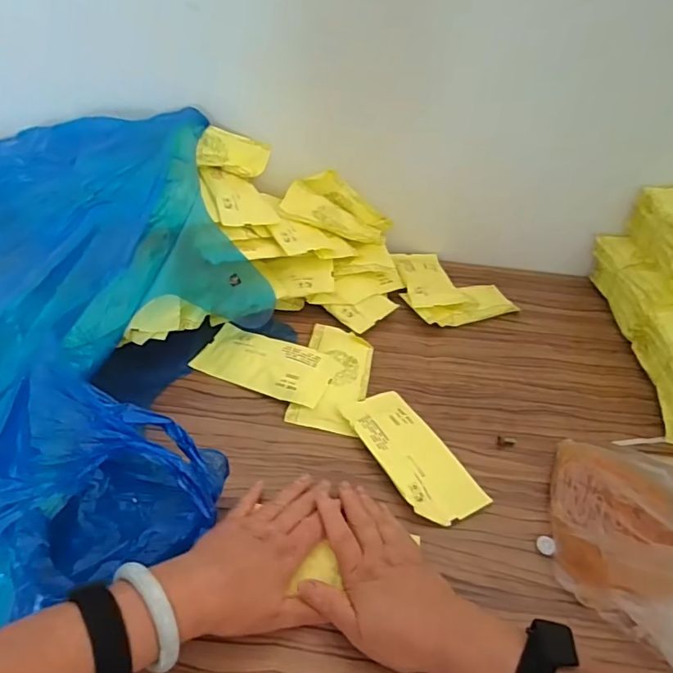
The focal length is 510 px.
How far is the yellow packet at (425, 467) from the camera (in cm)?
54.8
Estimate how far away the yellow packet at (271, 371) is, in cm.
63.7
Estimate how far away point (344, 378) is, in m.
0.62
